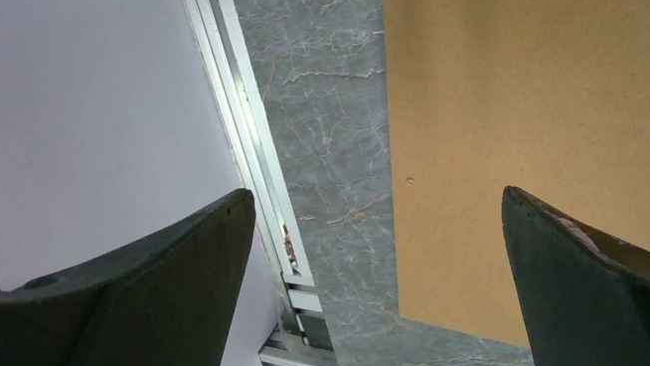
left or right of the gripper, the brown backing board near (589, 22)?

right

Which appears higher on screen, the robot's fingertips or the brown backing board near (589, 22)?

the brown backing board near (589, 22)

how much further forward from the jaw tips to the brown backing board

around 82 mm

